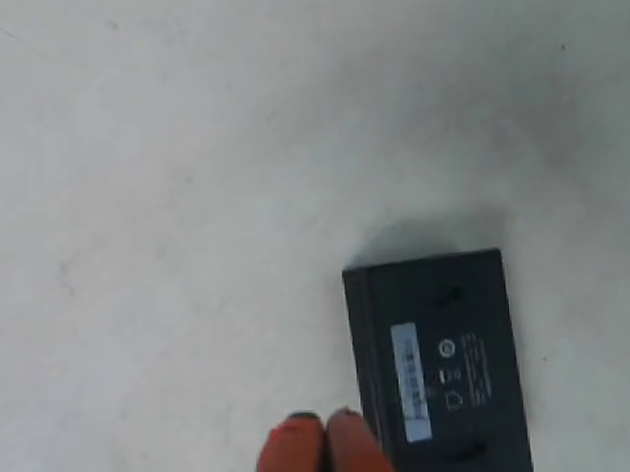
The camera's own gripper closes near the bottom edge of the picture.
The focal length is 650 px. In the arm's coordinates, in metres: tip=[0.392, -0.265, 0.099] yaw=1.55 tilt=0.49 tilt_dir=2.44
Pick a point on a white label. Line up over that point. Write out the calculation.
White label: at (404, 334)
Where the gripper would land: (223, 384)
Gap right in the picture: about 0.056 m
Gap up in the picture: about 0.018 m
Picture right, in the arm's axes = (cos(yaw), sin(yaw)) = (cos(1.55), sin(1.55)) = (0.021, 1.000)
Picture up, in the arm's axes = (-sin(yaw), cos(yaw)) = (-1.000, 0.021)
Move = gap right * picture right + gap up * picture up = 0.056 * (0.021, 1.000) + 0.018 * (-1.000, 0.021) = (-0.017, 0.056) m
Target = tip + move = (0.392, -0.265) + (-0.017, 0.056) = (0.375, -0.209) m
Distance to move = sqrt((-0.017)^2 + 0.056^2) = 0.059 m
Lined up already (within 0.02 m)? 0.059 >= 0.02, so no
